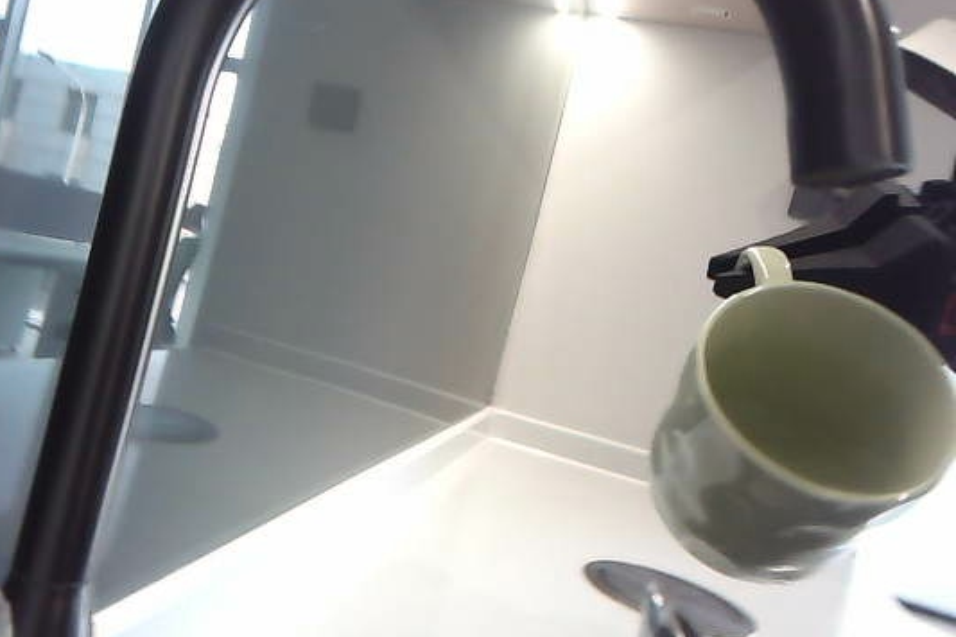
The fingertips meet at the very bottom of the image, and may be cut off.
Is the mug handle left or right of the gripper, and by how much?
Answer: 0.167 metres right
